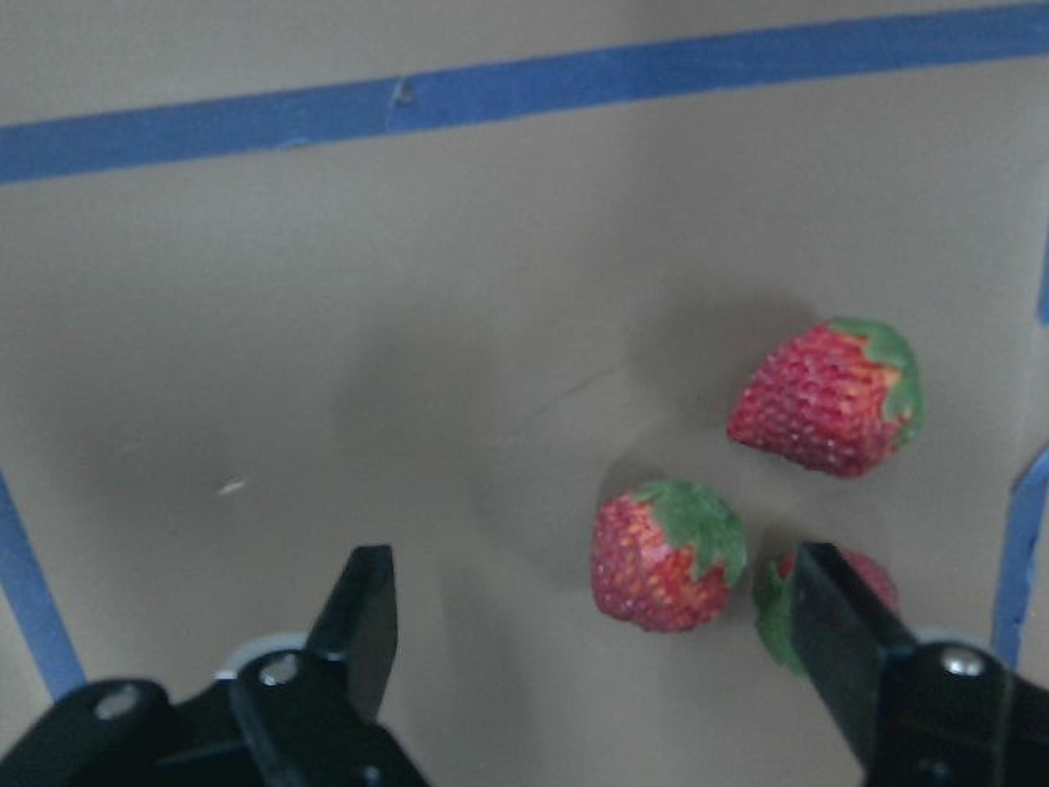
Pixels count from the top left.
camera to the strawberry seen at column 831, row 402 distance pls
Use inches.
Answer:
5.7 inches, roughly.
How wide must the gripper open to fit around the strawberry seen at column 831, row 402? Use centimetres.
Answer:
About 3.2 centimetres, judging by the image.
